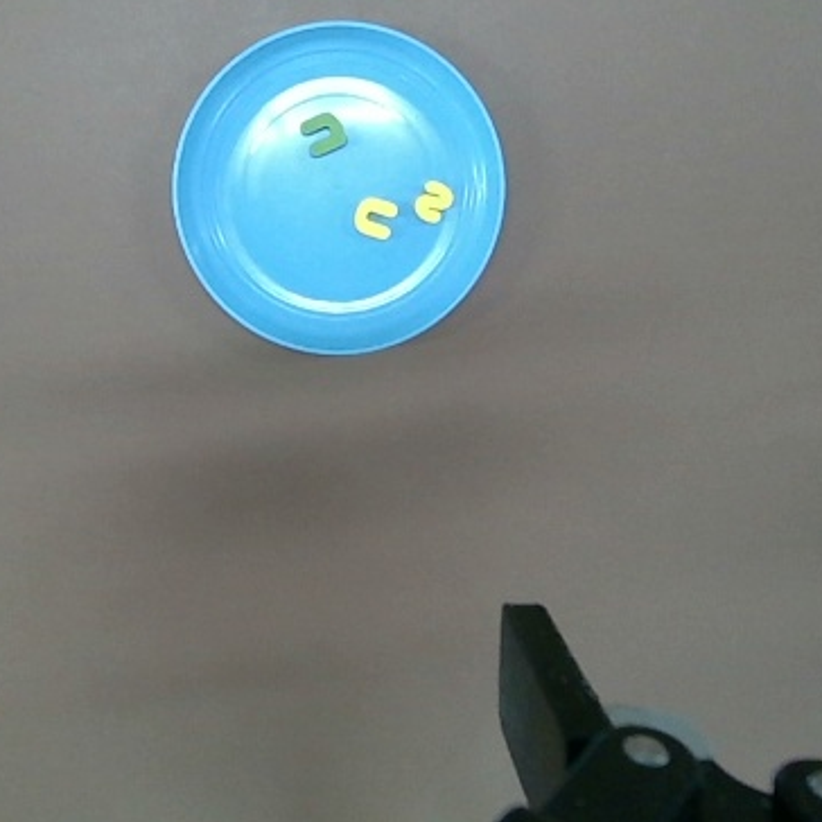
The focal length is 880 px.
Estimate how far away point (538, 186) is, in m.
0.542
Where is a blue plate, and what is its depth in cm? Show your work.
Pixel: (342, 163)
Edge pixels: (172, 188), (504, 188)
Span in the image = 504 - 172 = 332 px
Real span ~ 19.7 cm
Depth = focal length * real span / span in the image = 880 * 19.7 / 332 = 52.2 cm
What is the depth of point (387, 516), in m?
0.574
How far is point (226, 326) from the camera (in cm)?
55.7
